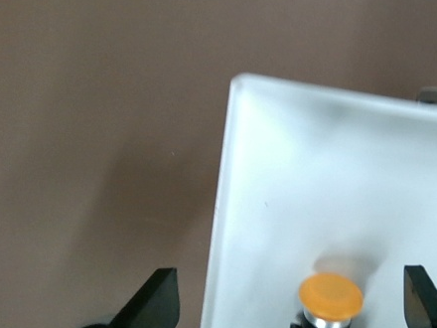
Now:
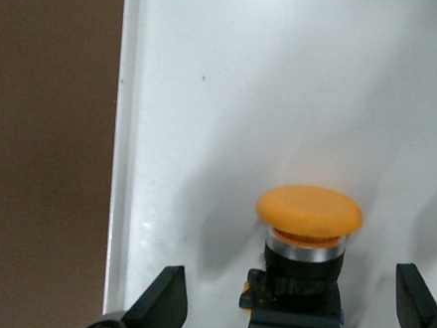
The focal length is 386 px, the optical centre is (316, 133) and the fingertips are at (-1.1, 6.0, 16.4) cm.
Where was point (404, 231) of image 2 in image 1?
[390, 304]
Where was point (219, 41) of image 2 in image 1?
[277, 182]
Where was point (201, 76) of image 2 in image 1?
[264, 202]
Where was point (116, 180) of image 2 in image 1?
[210, 267]
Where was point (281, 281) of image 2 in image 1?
out of view
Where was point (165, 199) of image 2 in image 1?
[238, 277]
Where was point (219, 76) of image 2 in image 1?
[276, 203]
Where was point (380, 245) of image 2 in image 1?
[374, 312]
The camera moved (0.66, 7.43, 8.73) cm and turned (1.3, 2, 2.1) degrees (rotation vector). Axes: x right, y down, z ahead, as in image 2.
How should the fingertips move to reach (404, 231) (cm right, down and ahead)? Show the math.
Same point in image 1: (390, 304)
Lens distortion: small
With the camera's turn undone = (390, 304) rotated by (-1.3, -2, -2.1) degrees = (383, 311)
Shift in y = 311 − 231 = 80 px
Pixels from centre = 311 − 133 = 178 px
Depth = (focal length × move down − pixels from centre × move ahead) / shift = (386 × 7.43 − 178 × 8.73) / 80 = (2867.98 − 1553.94) / 80 = 1314.04 / 80 = 16.4 cm
Right of the camera = (x − centre x) × depth / focal length = (404 − 316) × 16.4 / 386 = 3.7 cm
Down from the camera = (y − centre y) × depth / focal length = (231 − 133) × 16.4 / 386 = 4.2 cm
From the fingertips = (right, down, depth) − fingertips = (3.7, 4.2, 16.4) − (-1.1, 6.0, 16.4) = (4.8, -1.8, 0.0) cm
Between the fingers? maybe
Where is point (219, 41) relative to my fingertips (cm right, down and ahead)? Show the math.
Same point in image 1: (277, 182)
Lens distortion: small
With the camera's turn undone = (277, 182) rotated by (-1.3, -2, -2.1) degrees = (265, 193)
Shift in y = 193 − 41 = 152 px
Pixels from centre = 193 − 133 = 60 px
Depth = (focal length × move down − pixels from centre × move ahead) / shift = (386 × 7.43 − 60 × 8.73) / 152 = (2867.98 − 523.8) / 152 = 2344.18 / 152 = 15.4 cm
Right of the camera = (x − centre x) × depth / focal length = (219 − 316) × 15.4 / 386 = -3.9 cm
Down from the camera = (y − centre y) × depth / focal length = (41 − 133) × 15.4 / 386 = -3.7 cm
From the fingertips = (right, down, depth) − fingertips = (-3.9, -3.7, 15.4) − (-1.1, 6.0, 16.4) = (-2.8, -9.7, -1.0) cm
Between the fingers? no
